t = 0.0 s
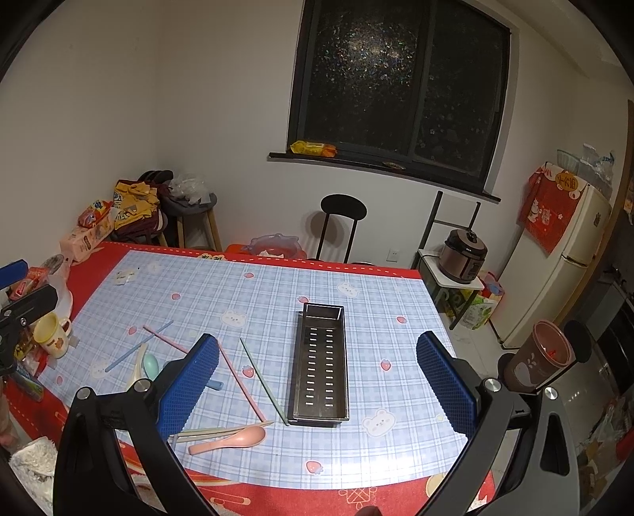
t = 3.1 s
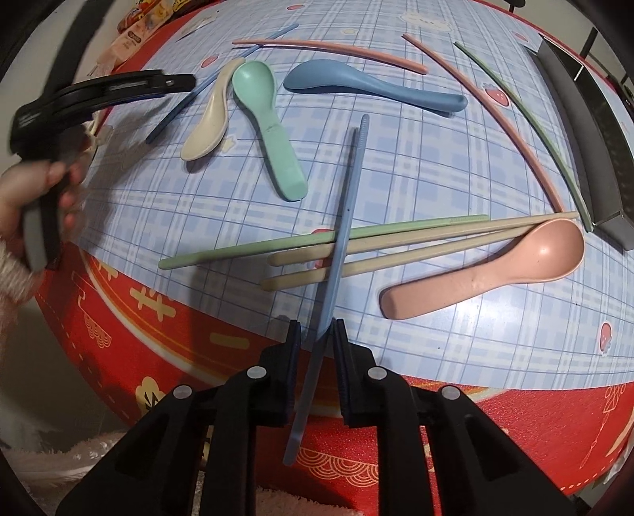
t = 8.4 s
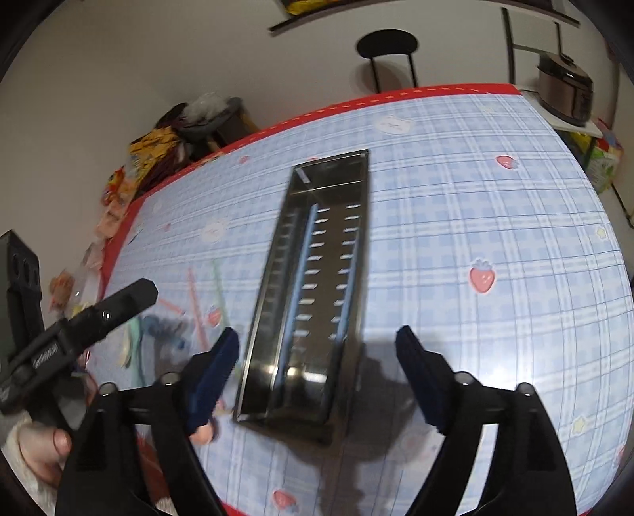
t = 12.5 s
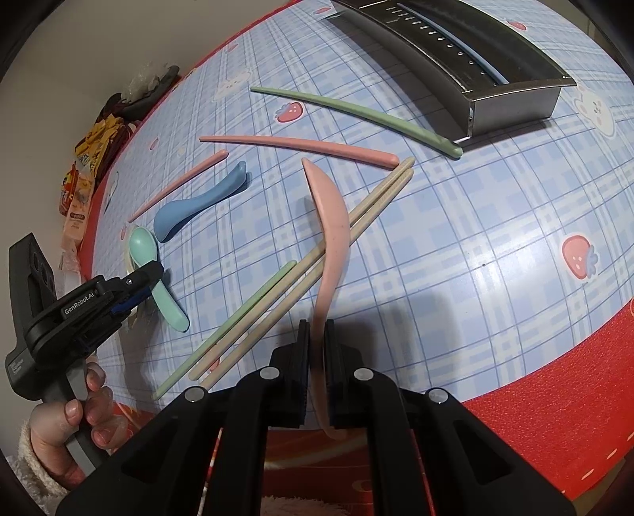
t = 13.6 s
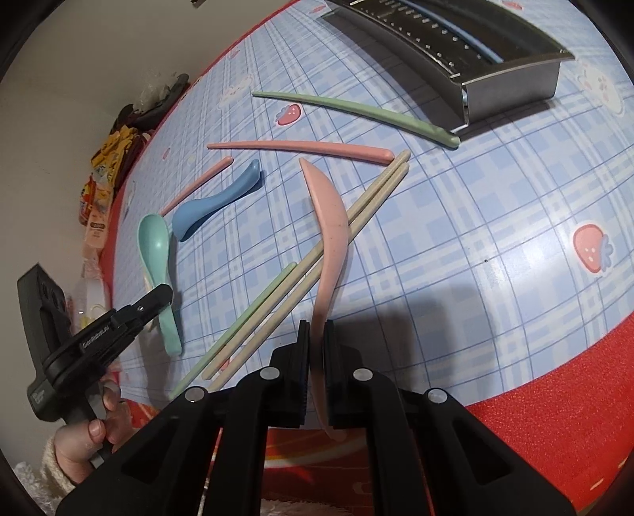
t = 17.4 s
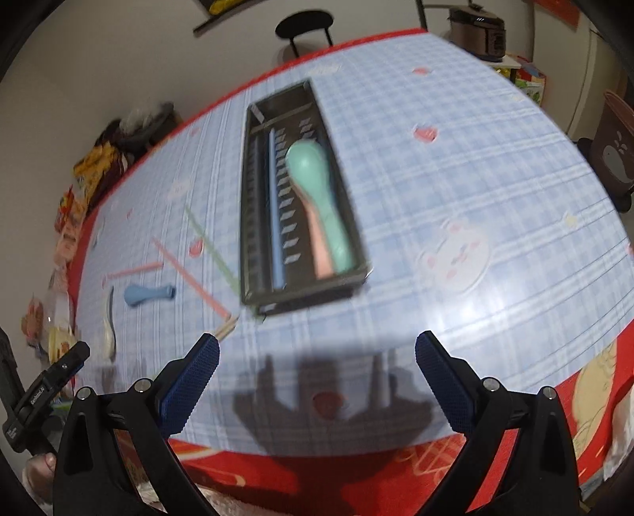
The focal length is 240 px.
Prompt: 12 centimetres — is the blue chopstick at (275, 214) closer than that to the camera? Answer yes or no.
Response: no

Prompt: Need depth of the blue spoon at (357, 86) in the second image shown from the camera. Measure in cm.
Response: 14.6

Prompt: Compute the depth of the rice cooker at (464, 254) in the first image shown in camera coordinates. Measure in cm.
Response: 119.7

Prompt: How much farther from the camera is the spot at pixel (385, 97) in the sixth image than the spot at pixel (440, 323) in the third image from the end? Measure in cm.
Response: 15.0

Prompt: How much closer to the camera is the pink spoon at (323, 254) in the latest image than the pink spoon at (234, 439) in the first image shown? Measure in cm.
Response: 12.9

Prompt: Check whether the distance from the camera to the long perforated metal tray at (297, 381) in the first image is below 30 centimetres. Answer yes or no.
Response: no

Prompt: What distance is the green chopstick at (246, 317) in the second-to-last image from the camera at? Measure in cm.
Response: 16.1

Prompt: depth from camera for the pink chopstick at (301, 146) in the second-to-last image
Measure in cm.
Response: 16.0

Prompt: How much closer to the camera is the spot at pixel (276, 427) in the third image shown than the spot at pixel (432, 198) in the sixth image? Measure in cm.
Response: 2.6

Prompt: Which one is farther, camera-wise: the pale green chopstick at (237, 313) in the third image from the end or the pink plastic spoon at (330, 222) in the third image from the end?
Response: pale green chopstick

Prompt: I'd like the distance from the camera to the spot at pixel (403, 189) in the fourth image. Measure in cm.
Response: 12.6

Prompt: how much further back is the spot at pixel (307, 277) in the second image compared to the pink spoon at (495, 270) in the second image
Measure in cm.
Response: 3.7

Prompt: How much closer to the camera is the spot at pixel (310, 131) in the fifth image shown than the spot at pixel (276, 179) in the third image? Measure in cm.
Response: 19.6

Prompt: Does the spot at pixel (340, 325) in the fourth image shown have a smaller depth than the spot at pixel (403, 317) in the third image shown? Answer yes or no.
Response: yes

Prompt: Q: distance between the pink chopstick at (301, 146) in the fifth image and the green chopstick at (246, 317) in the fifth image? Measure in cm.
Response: 12.6

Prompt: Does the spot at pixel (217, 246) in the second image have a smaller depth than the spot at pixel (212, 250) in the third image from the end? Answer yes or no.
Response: yes

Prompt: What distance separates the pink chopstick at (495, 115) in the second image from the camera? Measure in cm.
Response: 12.7

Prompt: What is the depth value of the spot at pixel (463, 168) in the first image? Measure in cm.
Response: 139.4

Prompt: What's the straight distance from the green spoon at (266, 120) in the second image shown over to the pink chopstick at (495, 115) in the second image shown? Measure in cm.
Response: 17.9

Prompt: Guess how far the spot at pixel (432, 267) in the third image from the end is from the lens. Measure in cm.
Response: 11.2

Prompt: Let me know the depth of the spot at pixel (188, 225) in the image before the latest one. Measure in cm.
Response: 21.6

